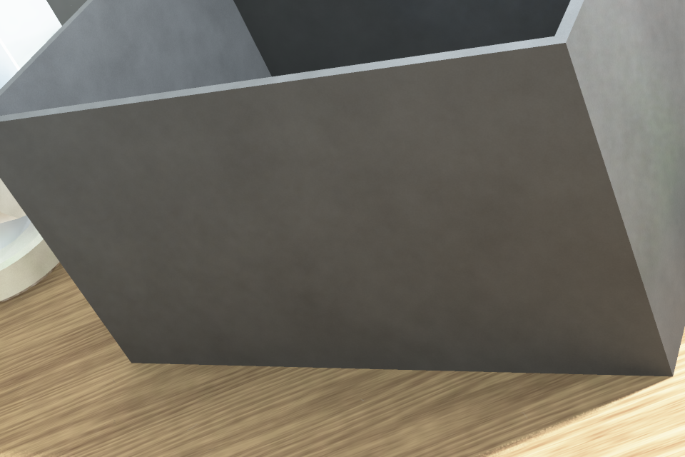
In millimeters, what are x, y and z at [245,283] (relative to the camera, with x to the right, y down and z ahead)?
(-62, 35, 706)

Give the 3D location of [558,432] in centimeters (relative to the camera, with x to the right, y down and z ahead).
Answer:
(12.0, 11.3, 61.6)

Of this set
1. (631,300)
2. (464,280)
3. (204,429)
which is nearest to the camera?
(631,300)

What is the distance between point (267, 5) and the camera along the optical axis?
3.053 ft

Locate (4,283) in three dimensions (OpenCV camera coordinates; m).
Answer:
(-0.291, 0.047, 0.957)

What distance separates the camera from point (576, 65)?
1.655 feet

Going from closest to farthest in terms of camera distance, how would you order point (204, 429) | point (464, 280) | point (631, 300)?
1. point (631, 300)
2. point (464, 280)
3. point (204, 429)

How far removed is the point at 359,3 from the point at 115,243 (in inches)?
11.78

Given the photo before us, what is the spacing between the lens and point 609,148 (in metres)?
0.54

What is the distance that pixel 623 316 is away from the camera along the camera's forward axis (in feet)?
1.96

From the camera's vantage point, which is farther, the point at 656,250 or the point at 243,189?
the point at 243,189

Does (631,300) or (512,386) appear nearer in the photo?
(631,300)

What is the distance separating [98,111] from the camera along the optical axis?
0.65 metres

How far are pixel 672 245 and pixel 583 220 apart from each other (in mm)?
91

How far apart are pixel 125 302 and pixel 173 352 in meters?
0.05

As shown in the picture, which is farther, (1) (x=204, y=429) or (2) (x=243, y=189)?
(1) (x=204, y=429)

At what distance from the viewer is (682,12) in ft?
2.19

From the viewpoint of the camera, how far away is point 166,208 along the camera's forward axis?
0.68 m

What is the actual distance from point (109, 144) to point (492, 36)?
13.46 inches

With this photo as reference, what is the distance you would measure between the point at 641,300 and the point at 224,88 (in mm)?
248

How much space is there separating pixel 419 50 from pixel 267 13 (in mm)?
135

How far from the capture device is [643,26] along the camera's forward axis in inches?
23.48

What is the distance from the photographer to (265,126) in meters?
0.60
